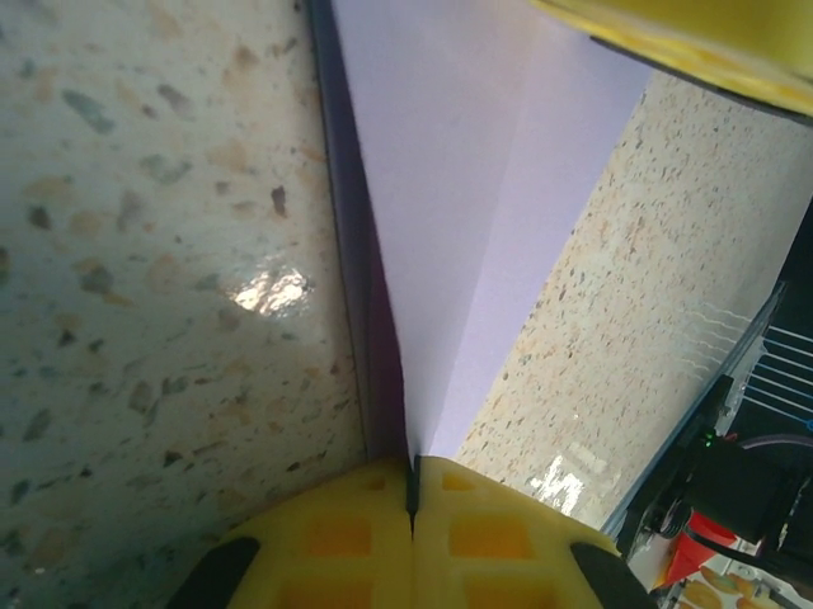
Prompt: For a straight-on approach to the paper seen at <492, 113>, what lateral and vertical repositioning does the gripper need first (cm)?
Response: In its own frame, the gripper should go toward the paper seen at <492, 113> by 1.2cm right and 6.4cm up.

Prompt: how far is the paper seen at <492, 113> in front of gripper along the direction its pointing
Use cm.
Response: The approach-axis offset between the TCP and the paper seen at <492, 113> is 1.5cm.

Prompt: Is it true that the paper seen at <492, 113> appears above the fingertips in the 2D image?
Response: Yes.

